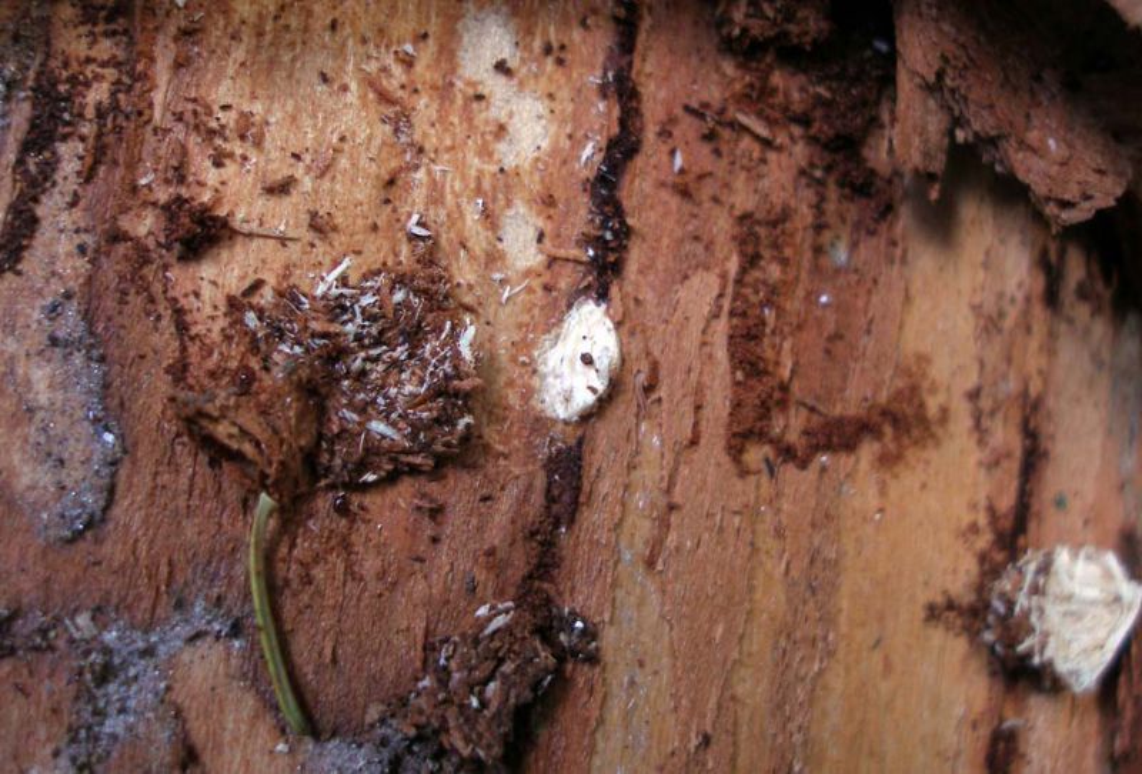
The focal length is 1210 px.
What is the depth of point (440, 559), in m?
0.093
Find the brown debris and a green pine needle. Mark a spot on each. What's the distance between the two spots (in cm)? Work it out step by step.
Brown debris: at (341, 380), depth: about 9.2 cm
Green pine needle: at (267, 621), depth: about 9.1 cm
Gap across the image: about 1.9 cm
Depth gap = 9.2 - 9.1 = 0.1 cm
Straight-line distance = sqrt(gap across the image^2 + depth gap^2) = sqrt(1.9^2 + 0.1^2) = 1.9 cm
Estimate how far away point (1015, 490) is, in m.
0.107
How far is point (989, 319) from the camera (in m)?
0.106
